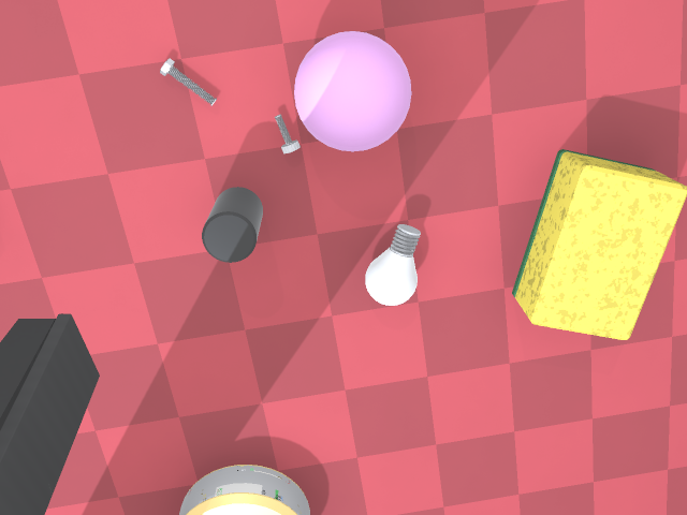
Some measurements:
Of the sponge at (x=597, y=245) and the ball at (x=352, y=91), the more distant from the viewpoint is the sponge.
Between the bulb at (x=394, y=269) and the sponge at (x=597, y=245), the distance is four inches.
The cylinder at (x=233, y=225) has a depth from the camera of thirteen inches.
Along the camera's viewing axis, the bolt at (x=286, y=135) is fourteen inches out.
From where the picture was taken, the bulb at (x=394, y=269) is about fourteen inches away.
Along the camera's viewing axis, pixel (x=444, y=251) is fifteen inches out.
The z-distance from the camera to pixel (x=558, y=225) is fourteen inches.
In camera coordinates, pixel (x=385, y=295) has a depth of fourteen inches.
